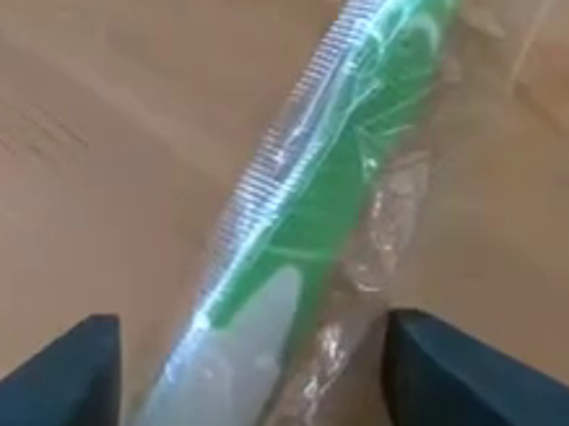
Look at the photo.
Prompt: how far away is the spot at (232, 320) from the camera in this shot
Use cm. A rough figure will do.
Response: 11 centimeters.

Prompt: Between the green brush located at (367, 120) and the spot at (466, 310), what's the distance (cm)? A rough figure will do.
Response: 3 centimeters.

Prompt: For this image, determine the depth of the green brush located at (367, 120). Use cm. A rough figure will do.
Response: 12 centimeters.

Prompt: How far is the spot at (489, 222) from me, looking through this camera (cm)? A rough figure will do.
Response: 12 centimeters.

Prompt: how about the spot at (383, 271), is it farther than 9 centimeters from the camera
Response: Yes.

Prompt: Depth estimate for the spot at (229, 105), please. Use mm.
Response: 123 millimeters.

